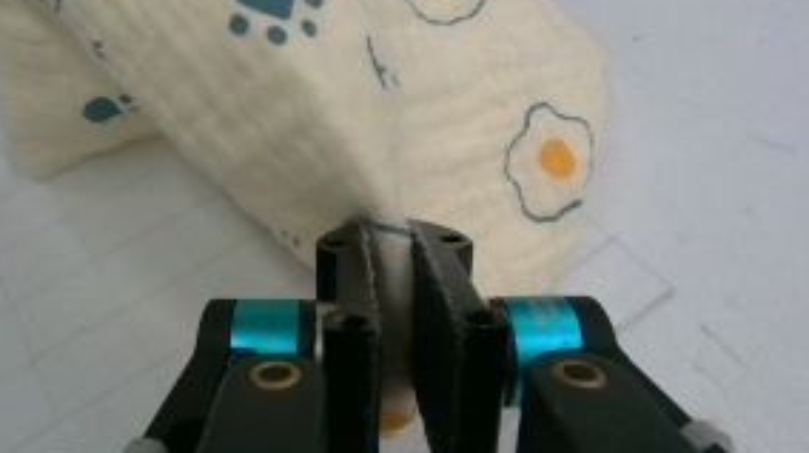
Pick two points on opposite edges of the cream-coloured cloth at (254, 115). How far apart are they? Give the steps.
Actual size ≈ 17.2 cm
Endpoints: (4, 115), (605, 115)
Apparent size = 605 - 4 = 601 px
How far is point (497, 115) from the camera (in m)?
0.165
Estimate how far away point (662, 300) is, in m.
0.155
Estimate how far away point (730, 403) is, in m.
0.140
